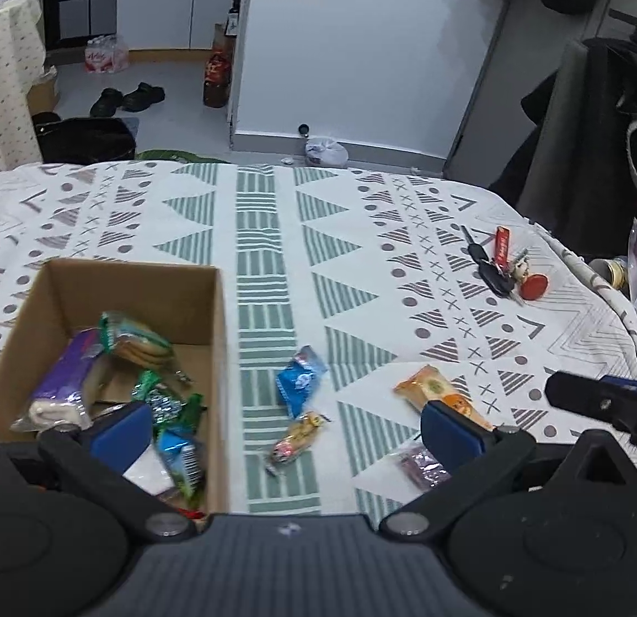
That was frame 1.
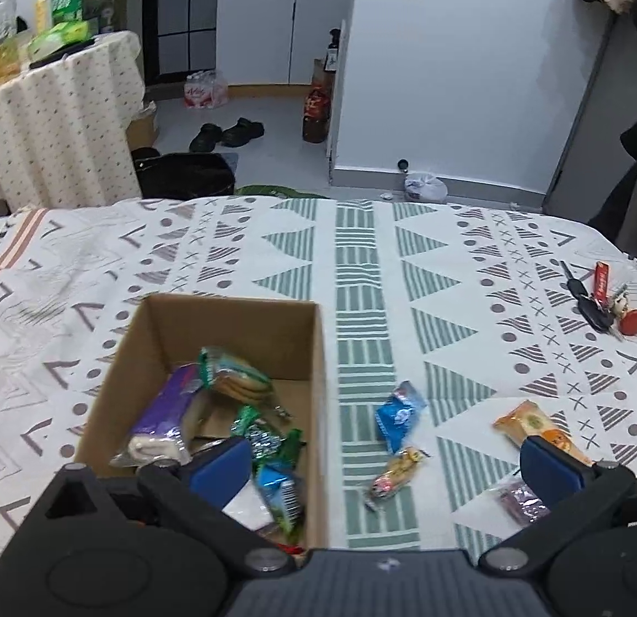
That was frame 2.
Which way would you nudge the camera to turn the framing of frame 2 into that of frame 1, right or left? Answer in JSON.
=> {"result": "right"}
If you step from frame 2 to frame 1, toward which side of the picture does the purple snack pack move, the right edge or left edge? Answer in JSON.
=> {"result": "left edge"}
